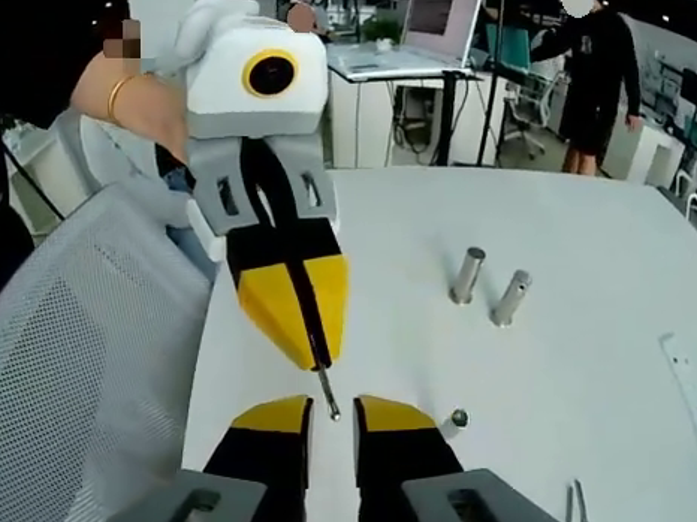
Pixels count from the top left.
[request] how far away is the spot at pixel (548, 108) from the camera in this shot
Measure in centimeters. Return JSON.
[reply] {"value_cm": 224.5}
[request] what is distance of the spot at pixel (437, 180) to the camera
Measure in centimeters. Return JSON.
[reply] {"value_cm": 52.3}
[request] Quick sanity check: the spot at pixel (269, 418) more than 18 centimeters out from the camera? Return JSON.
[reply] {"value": false}
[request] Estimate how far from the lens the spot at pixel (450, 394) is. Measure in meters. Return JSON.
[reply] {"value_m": 0.250}
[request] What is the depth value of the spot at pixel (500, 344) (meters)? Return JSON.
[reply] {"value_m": 0.285}
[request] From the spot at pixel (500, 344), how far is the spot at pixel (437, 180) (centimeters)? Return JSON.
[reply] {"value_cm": 32.6}
